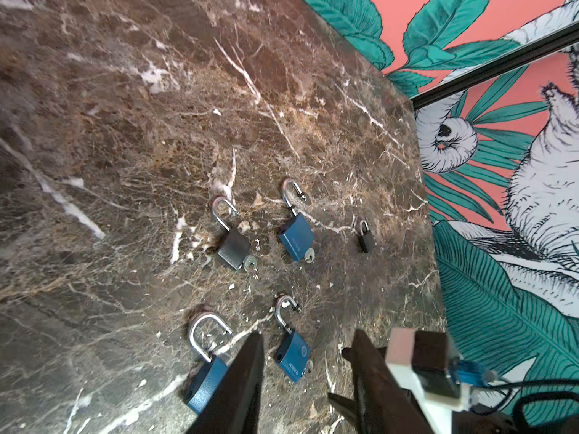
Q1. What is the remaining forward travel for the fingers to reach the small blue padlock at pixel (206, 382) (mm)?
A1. 66 mm

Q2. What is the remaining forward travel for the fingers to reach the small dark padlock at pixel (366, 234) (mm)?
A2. 306 mm

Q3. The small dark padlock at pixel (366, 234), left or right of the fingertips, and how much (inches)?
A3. 4 in to the right

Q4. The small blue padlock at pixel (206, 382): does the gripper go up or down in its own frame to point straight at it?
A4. down

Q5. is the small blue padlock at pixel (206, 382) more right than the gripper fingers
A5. no

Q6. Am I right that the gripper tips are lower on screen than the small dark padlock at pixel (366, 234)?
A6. yes

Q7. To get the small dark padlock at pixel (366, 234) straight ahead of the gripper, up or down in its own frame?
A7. down

